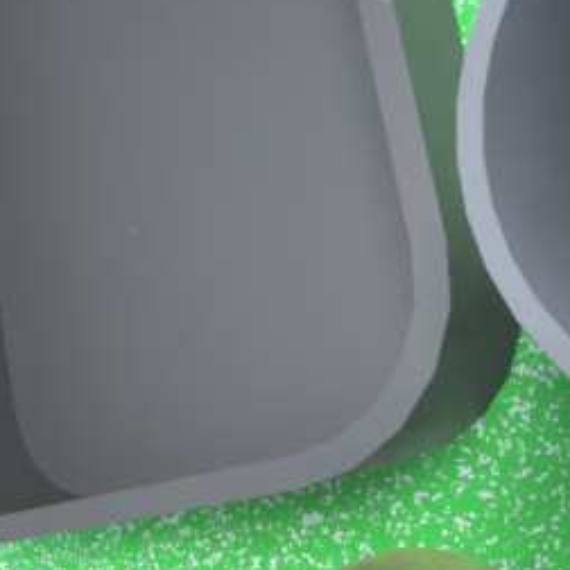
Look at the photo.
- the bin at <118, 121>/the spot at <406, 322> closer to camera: the spot at <406, 322>
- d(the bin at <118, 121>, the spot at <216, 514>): 5.1 inches
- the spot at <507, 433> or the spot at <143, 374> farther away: the spot at <143, 374>
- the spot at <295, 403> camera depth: 8.7 inches
